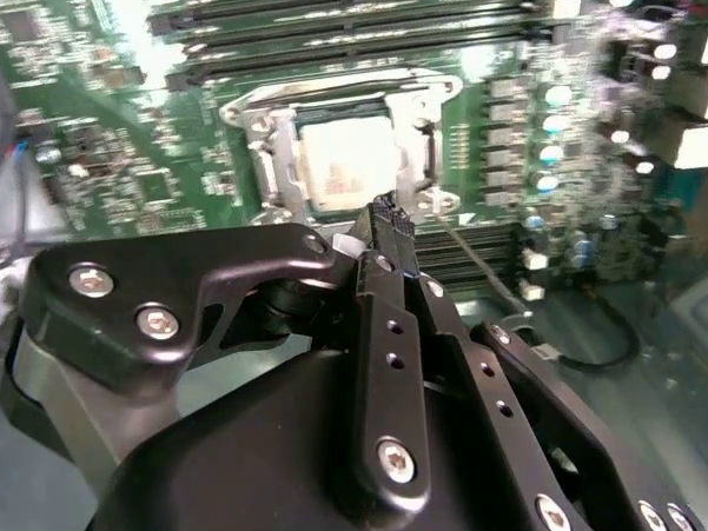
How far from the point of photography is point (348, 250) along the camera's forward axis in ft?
0.43

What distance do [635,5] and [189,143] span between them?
7.65 inches

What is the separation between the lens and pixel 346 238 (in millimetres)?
135

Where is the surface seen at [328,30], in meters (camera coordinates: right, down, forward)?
(-0.010, -0.093, 0.182)

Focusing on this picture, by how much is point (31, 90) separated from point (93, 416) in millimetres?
188

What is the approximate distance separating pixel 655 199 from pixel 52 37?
0.927 feet

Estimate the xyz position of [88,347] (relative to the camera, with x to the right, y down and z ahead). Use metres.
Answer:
(-0.037, 0.012, 0.065)

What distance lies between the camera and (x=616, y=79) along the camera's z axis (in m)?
0.20

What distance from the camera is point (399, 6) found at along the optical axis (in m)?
0.18

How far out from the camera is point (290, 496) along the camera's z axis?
61 millimetres

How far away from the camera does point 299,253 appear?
106 mm

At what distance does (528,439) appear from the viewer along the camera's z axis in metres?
0.08

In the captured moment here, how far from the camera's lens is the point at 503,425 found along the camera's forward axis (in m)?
0.08

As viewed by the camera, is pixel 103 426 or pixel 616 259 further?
pixel 616 259

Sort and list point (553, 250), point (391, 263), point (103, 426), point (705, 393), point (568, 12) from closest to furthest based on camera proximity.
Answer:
point (103, 426) < point (391, 263) < point (568, 12) < point (705, 393) < point (553, 250)

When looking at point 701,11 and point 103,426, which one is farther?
point 701,11

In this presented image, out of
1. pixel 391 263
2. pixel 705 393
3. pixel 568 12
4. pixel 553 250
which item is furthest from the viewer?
pixel 553 250

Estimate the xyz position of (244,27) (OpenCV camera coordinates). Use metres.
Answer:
(-0.043, -0.094, 0.180)

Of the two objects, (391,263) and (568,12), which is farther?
(568,12)

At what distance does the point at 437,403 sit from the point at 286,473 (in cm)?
3.7

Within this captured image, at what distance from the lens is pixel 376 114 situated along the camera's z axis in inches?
7.81

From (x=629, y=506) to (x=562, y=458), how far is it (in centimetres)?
2.0
